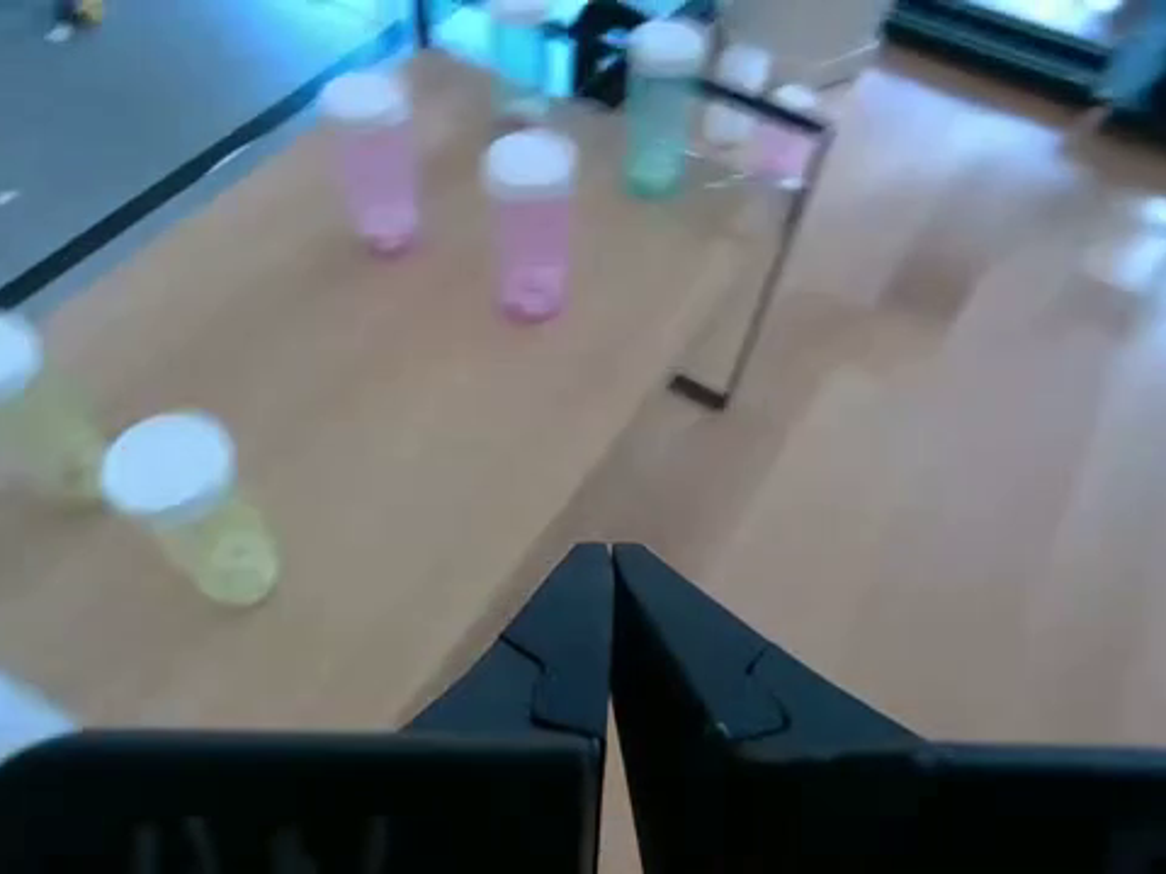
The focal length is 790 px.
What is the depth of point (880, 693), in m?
0.36
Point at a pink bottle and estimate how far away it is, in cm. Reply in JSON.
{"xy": [533, 159], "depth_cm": 24.0}
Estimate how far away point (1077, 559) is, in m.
0.40
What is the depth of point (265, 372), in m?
0.27
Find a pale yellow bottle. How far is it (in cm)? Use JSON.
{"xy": [171, 462], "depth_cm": 17.8}
